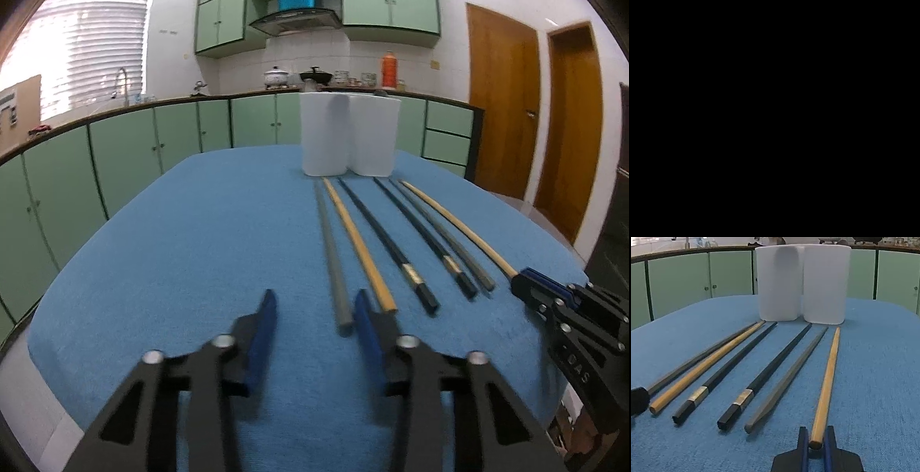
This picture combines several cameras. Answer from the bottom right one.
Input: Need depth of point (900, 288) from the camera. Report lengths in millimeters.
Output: 1571 mm
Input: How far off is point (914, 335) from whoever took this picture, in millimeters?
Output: 295 mm
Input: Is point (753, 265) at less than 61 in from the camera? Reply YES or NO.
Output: NO
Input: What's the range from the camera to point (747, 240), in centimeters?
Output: 246 cm
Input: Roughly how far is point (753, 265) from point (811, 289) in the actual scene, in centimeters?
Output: 178 cm
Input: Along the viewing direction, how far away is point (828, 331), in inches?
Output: 13 in
